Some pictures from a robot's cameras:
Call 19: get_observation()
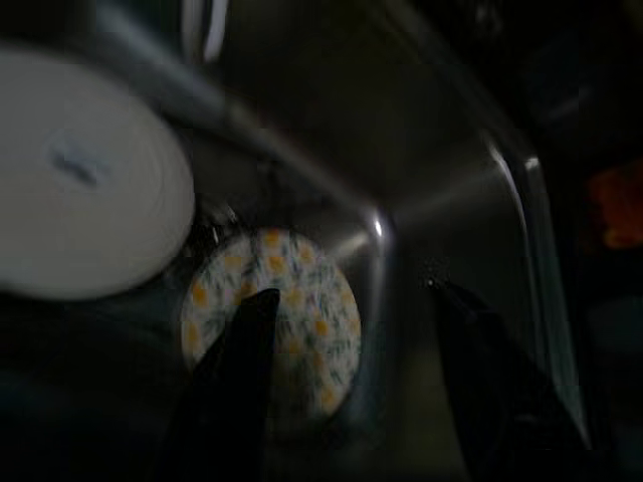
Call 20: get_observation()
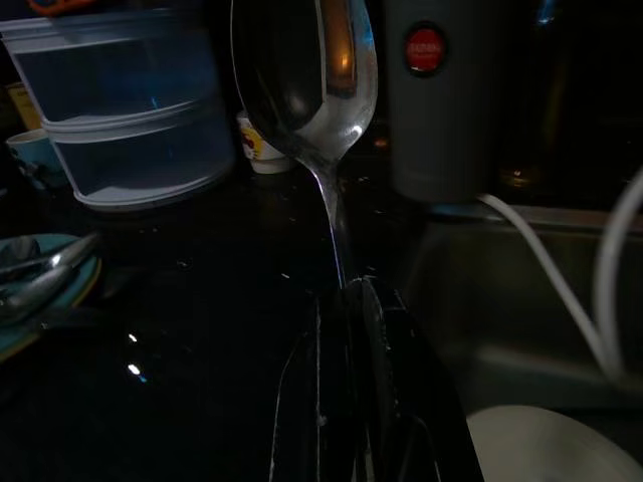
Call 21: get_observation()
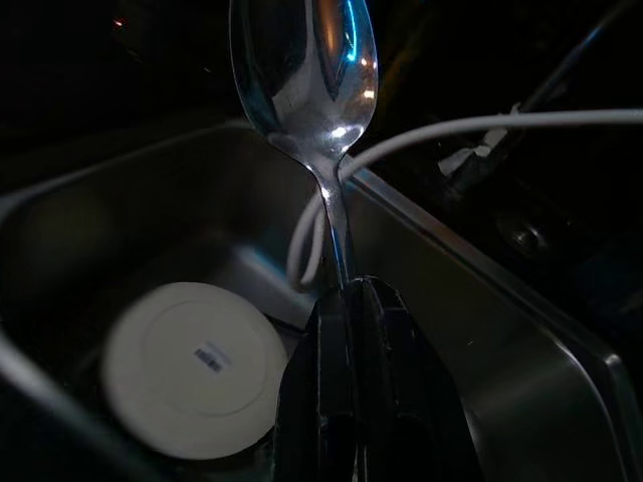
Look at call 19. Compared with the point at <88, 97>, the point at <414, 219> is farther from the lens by 172 millimeters.
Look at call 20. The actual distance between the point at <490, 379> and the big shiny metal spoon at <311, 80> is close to 454 millimeters.
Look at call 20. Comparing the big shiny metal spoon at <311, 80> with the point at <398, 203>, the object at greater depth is the point at <398, 203>.
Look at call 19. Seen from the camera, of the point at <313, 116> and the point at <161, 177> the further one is the point at <313, 116>.
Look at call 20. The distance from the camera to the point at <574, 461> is 372 millimeters.
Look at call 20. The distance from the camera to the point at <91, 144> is 530 millimeters.
